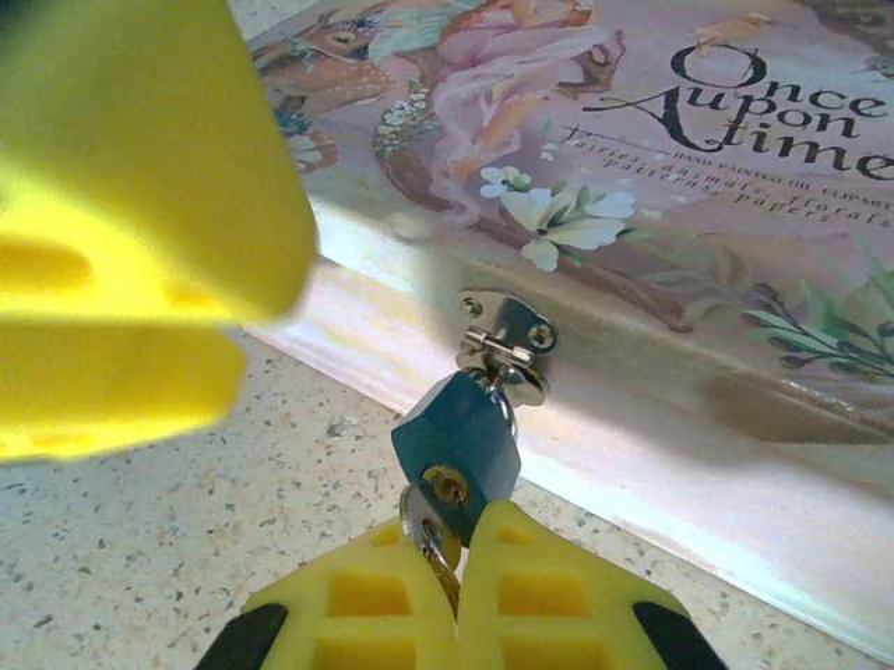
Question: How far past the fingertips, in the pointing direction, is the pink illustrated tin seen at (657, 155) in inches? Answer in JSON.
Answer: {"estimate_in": 2.7}

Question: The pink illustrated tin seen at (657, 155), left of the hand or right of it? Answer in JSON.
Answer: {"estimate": "right"}

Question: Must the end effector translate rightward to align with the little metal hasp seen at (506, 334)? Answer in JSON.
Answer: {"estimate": true}

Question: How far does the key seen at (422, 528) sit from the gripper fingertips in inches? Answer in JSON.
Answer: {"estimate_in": 0.5}

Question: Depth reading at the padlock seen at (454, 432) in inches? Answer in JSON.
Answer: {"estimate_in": 3.7}

